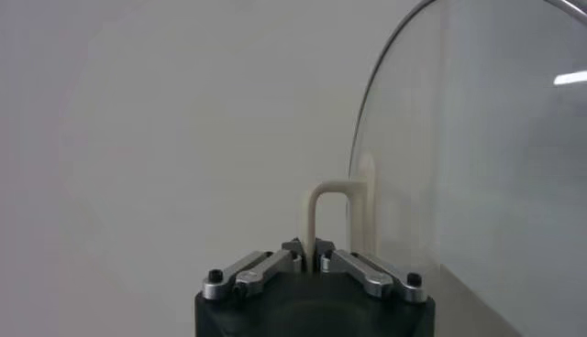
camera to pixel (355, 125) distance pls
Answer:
56.9 cm.
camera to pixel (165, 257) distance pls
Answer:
59.1 cm.
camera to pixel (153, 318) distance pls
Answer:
60.5 cm.
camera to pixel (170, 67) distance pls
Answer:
55.1 cm.
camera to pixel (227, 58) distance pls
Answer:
55.1 cm.
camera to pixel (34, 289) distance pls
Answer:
59.7 cm.
